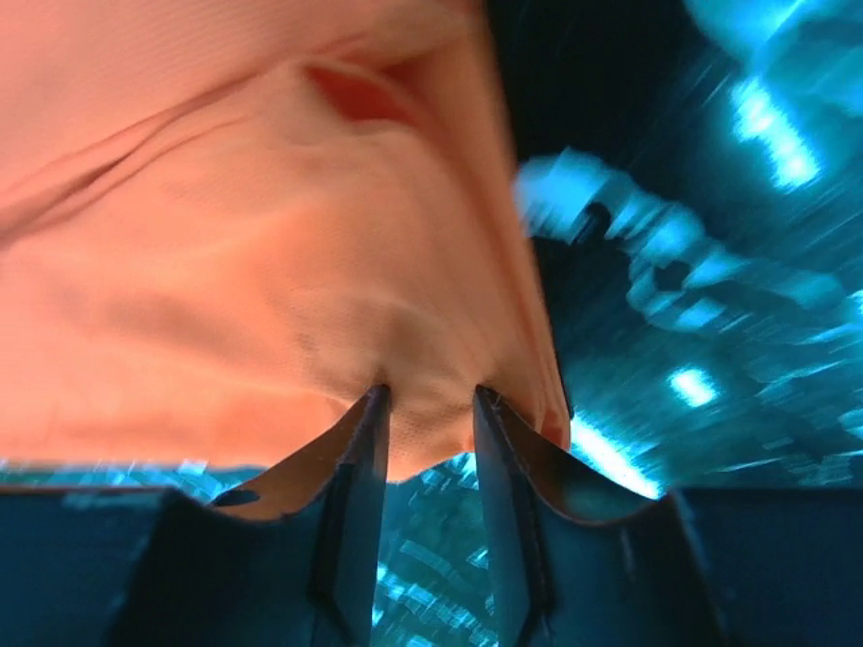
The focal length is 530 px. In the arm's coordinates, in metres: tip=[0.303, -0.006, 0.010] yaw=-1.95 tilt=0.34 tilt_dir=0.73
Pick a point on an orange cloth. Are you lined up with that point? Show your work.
Orange cloth: pixel (259, 219)
Spot straight below the gripper: (430, 398)
Gap right in the picture ≈ -0.038 m
Gap up in the picture ≈ 0.054 m
Picture right, in the arm's axes = (cos(yaw), sin(yaw)) = (cos(-1.95), sin(-1.95)) = (-0.370, -0.929)
Picture up, in the arm's axes = (-sin(yaw), cos(yaw)) = (0.929, -0.370)
Move = gap right * picture right + gap up * picture up = -0.038 * (-0.370, -0.929) + 0.054 * (0.929, -0.370) = (0.064, 0.015) m
New position = tip + move = (0.303, -0.006) + (0.064, 0.015) = (0.367, 0.009) m
Distance to move = sqrt(0.064^2 + 0.015^2) = 0.066 m
Lined up (within 0.02 m)? 0.066 >= 0.02, so no
